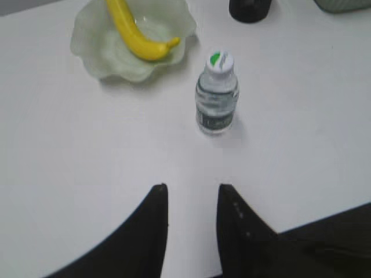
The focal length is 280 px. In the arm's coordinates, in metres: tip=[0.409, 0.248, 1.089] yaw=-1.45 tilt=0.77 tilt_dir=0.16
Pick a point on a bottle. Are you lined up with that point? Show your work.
Bottle: pixel (216, 102)
Spot straight below the gripper: (196, 235)
Offset right in the picture ≈ 0.027 m
Offset up in the picture ≈ 0.152 m
Picture right, in the arm's axes = (cos(yaw), sin(yaw)) = (cos(-1.45), sin(-1.45)) = (0.121, -0.993)
Picture up, in the arm's axes = (-sin(yaw), cos(yaw)) = (0.993, 0.121)
Move = offset right × picture right + offset up × picture up = 0.027 × (0.121, -0.993) + 0.152 × (0.993, 0.121) = (0.154, -0.008) m
Goal = tip + move = (0.409, 0.248) + (0.154, -0.008) = (0.563, 0.240) m
Length of the move = √(0.154² + (-0.008)²) = 0.154 m
Lined up (within 0.02 m)? 0.154 ≥ 0.02, so no
